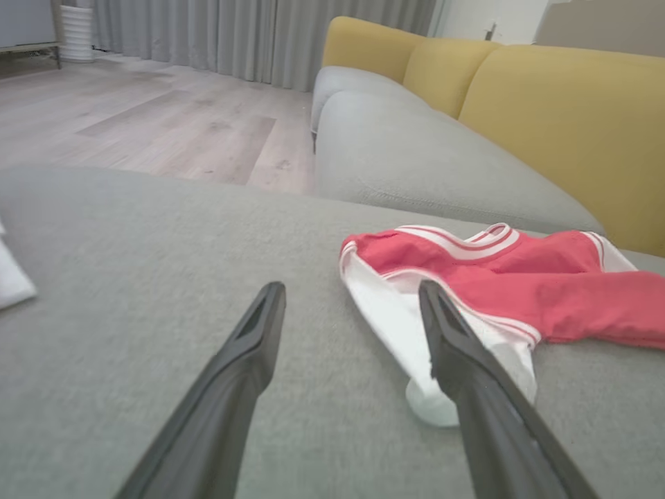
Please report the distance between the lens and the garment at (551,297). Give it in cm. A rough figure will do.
about 24 centimetres
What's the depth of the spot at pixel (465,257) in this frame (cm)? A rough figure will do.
about 29 centimetres
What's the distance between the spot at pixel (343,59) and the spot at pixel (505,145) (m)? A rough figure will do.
about 1.80 metres
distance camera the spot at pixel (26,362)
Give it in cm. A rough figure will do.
about 16 centimetres
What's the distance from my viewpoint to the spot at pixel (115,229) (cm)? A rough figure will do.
about 27 centimetres
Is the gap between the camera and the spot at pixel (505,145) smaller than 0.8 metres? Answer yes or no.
no
